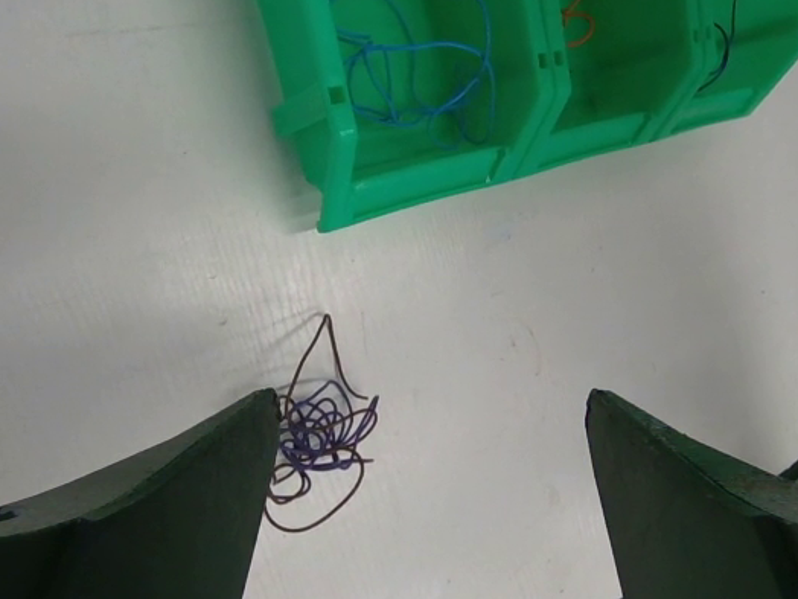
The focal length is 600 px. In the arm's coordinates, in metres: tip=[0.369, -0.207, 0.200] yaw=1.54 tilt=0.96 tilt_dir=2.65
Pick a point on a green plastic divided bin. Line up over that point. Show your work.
Green plastic divided bin: pixel (370, 168)
Going straight down, the gripper lands at: (242, 349)
Offset right in the picture ≈ 0.055 m
Offset up in the picture ≈ 0.091 m
Picture right, in the arm's axes = (cos(yaw), sin(yaw)) = (cos(1.54), sin(1.54)) = (0.031, 1.000)
Picture up, in the arm's axes = (-sin(yaw), cos(yaw)) = (-1.000, 0.031)
Move = offset right · picture right + offset up · picture up = 0.055 · (0.031, 1.000) + 0.091 · (-1.000, 0.031) = (-0.089, 0.058) m
New position = tip + move = (0.369, -0.207) + (-0.089, 0.058) = (0.280, -0.149) m
Distance to move = √((-0.089)² + 0.058²) = 0.106 m
Lined up before moving (within 0.02 m)? 0.106 ≥ 0.02, so no
